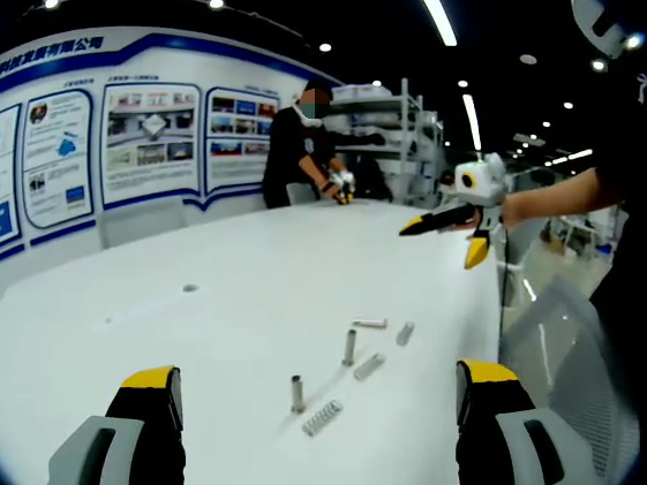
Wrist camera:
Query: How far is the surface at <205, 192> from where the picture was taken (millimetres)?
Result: About 2166 millimetres.
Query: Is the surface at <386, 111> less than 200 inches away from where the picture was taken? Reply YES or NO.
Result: YES
